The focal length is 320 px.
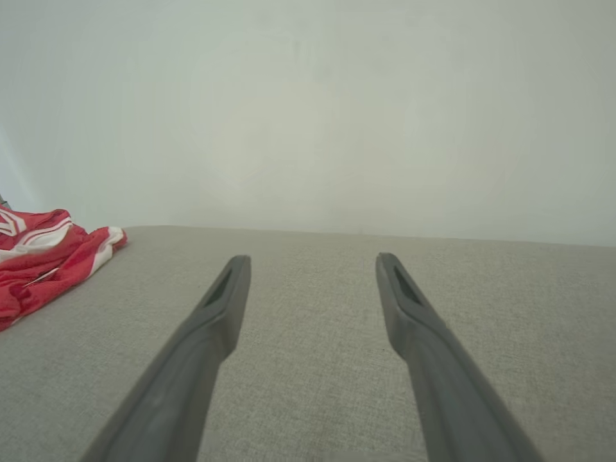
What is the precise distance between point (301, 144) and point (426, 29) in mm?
242

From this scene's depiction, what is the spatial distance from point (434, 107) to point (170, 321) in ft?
1.411

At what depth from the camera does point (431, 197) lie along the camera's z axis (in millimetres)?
491

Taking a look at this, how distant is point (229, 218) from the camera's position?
68.0 centimetres

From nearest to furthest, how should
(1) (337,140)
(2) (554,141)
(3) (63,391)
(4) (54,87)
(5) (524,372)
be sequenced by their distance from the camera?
(5) (524,372) < (3) (63,391) < (2) (554,141) < (1) (337,140) < (4) (54,87)

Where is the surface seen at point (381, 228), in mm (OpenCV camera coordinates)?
(131, -4, 547)

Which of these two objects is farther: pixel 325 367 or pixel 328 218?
pixel 328 218

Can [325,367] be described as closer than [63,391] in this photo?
Yes

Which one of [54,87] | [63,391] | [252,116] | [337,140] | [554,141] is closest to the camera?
[63,391]

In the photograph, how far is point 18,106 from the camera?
0.817 metres

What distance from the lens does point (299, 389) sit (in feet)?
0.645

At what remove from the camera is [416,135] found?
0.466 m

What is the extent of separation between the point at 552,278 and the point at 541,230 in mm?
238

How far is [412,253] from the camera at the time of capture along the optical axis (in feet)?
1.088

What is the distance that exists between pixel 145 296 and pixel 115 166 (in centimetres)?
55.6

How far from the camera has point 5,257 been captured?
365 mm

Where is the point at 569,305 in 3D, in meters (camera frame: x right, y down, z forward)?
(0.200, 0.056, 0.218)

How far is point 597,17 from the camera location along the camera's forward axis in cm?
33.5

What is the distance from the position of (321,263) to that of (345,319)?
3.89 inches

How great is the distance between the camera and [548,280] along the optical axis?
9.85 inches

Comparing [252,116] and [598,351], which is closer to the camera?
[598,351]

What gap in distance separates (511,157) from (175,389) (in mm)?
496

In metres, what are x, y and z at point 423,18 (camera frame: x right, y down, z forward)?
(0.151, -0.275, 0.410)
